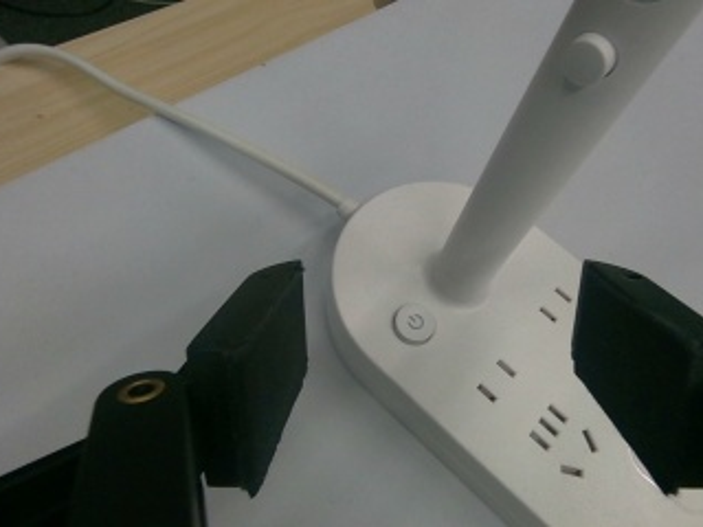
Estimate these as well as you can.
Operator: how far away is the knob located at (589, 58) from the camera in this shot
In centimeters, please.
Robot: ~9cm
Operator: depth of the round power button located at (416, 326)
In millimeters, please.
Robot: ~178mm
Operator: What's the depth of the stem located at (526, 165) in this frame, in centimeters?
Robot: ~12cm
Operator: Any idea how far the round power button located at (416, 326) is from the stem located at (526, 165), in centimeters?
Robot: ~8cm
